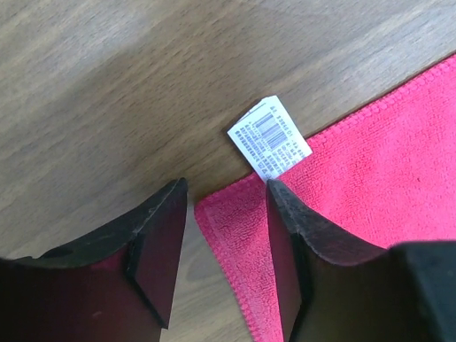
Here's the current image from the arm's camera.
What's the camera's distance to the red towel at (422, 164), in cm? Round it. 17 cm
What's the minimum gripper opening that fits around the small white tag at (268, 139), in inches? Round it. 1 in
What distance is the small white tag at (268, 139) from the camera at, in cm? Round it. 15 cm
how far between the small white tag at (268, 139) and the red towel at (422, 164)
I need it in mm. 79 mm
